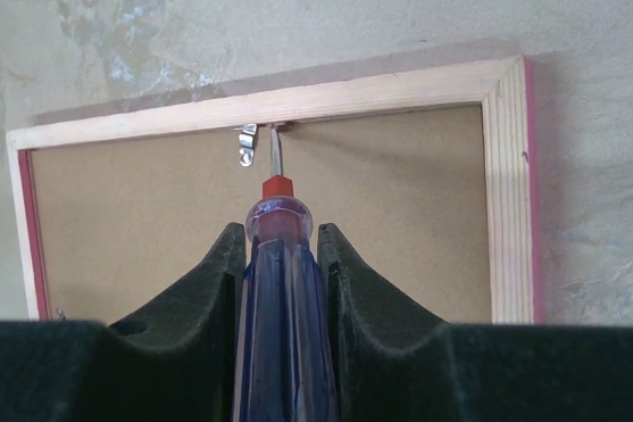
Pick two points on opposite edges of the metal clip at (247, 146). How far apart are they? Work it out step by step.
True span: about 2.1 cm
Edge pixels: (247, 124), (247, 166)
Apparent span = 166 - 124 = 42 px
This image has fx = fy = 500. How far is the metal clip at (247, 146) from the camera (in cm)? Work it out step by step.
Distance from the camera = focal length * true span / apparent span = 500 * 2.1 / 42 = 25.0 cm
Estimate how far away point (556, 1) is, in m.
0.174
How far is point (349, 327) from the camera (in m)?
0.078
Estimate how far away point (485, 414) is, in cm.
3.3
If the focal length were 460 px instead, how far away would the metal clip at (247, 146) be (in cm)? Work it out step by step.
Distance from the camera = focal length * true span / apparent span = 460 * 2.1 / 42 = 23.0 cm
